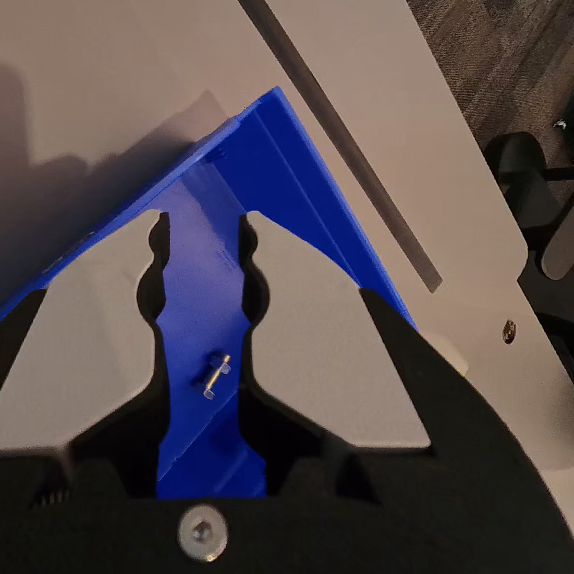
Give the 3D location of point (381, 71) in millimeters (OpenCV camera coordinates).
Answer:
(91, -222, 429)

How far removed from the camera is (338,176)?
0.411 meters

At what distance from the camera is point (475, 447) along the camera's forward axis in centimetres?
7.4

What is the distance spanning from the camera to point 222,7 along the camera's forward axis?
0.309 metres

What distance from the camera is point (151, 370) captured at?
0.244ft

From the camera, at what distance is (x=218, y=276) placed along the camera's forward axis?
1.126ft

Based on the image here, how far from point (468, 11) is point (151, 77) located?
1843mm

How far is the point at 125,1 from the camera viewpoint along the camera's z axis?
0.861 ft

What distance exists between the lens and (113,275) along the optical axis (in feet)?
0.309

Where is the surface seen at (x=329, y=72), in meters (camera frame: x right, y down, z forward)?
(0.037, -0.204, 0.388)

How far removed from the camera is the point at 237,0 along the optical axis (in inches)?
12.49

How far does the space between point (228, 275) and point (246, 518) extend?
300mm

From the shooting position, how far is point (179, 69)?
0.295m

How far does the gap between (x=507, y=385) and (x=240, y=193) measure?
1.846ft

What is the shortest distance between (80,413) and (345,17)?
1.433 ft

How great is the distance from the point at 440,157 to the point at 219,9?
30.5cm

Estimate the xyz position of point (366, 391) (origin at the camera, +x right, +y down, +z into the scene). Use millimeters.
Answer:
(12, 17, 79)
